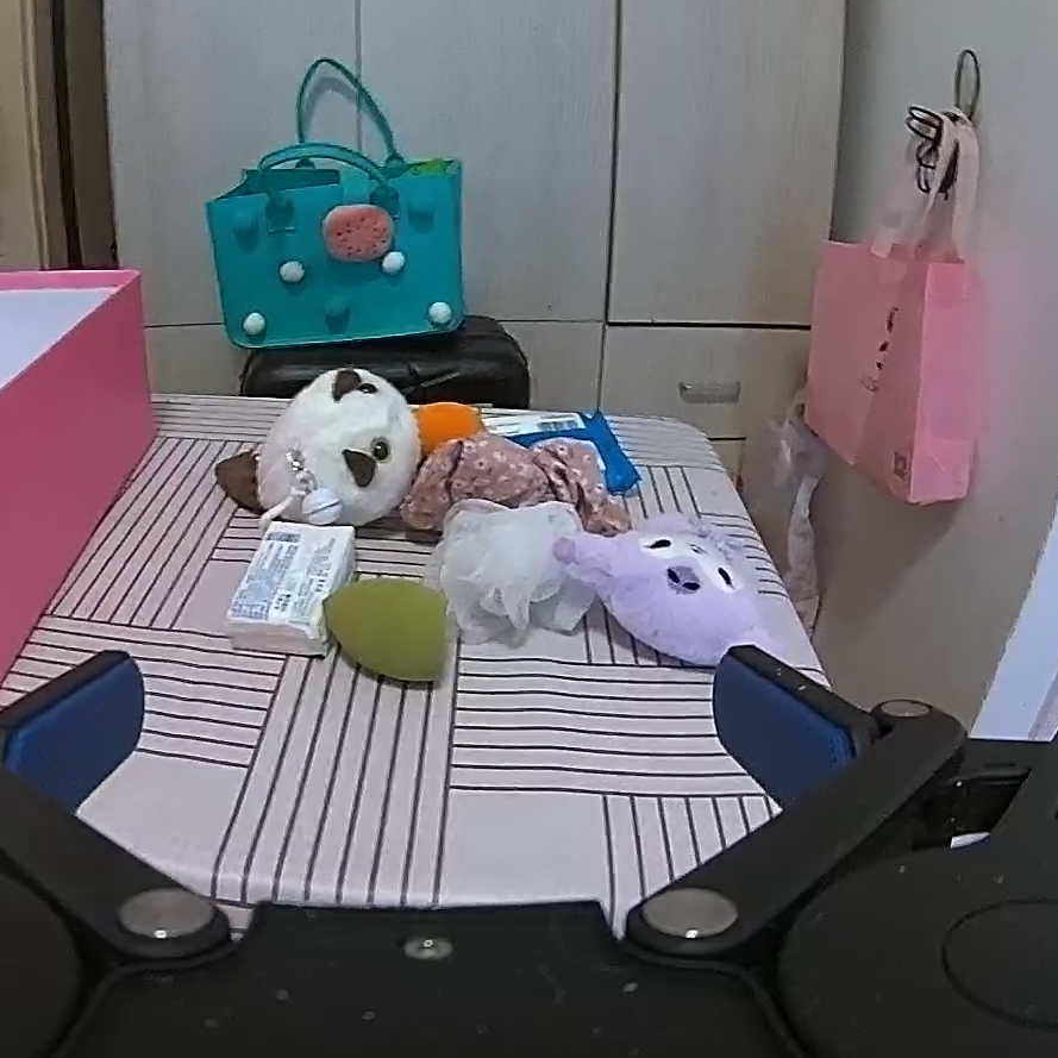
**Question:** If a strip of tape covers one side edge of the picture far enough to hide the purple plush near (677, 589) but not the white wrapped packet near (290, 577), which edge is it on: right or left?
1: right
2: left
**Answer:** 1: right

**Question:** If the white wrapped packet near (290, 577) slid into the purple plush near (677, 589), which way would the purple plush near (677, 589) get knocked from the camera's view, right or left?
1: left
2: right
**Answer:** 2: right

